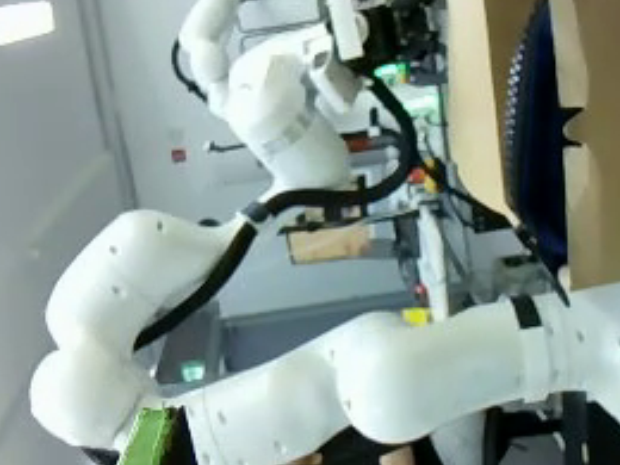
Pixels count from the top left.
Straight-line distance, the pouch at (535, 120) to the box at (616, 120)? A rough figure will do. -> approx. 6 cm
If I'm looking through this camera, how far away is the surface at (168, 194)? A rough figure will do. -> approx. 596 cm
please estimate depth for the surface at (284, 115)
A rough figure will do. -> approx. 103 cm
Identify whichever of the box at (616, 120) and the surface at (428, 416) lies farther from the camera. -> the surface at (428, 416)
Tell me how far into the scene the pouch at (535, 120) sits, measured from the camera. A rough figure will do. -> approx. 57 cm
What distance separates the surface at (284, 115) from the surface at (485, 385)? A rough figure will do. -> approx. 40 cm
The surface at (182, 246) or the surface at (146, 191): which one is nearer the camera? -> the surface at (182, 246)
